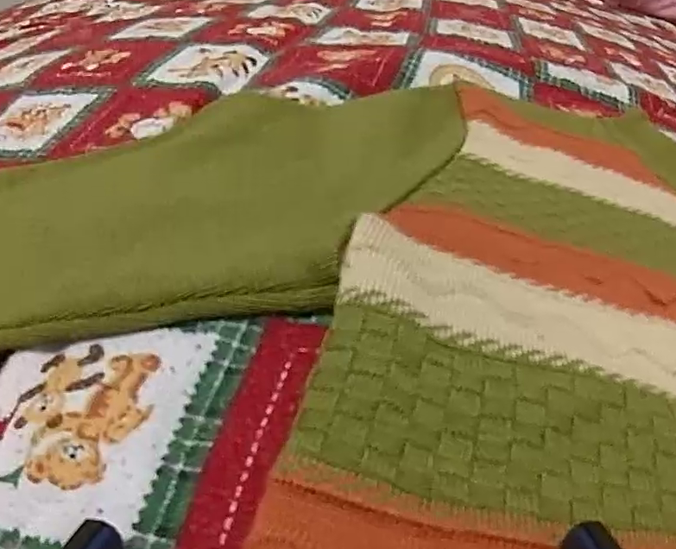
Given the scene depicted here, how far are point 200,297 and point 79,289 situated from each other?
0.043m

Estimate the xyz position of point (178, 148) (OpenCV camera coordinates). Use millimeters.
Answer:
(-71, -59, 229)

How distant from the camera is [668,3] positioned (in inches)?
35.76

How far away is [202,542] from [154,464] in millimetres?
25

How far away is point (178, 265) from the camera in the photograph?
0.166 meters

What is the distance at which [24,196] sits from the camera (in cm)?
21.0

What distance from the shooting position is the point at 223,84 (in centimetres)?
32.7

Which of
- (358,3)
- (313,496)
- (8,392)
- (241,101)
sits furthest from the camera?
(358,3)

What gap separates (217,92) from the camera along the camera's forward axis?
318 mm

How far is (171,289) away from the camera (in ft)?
0.515

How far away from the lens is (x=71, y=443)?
0.396 feet

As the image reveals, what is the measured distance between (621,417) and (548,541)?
0.149ft

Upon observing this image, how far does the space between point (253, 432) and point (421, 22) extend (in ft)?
1.546

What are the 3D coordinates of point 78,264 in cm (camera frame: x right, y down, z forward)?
(-9.0, -0.7, 17.0)

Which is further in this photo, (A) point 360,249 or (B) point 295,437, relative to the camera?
(A) point 360,249

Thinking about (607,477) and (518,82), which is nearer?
(607,477)

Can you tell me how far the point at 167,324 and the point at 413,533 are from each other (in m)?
0.097

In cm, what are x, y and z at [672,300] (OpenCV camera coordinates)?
(12.4, 0.4, 17.0)

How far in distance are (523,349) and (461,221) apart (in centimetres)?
6.5

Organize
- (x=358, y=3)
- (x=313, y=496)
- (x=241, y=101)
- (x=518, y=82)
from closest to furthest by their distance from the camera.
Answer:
(x=313, y=496), (x=241, y=101), (x=518, y=82), (x=358, y=3)

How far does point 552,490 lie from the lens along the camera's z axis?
4.18 inches

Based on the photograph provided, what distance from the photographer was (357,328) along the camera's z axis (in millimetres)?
132

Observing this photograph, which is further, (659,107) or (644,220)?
(659,107)
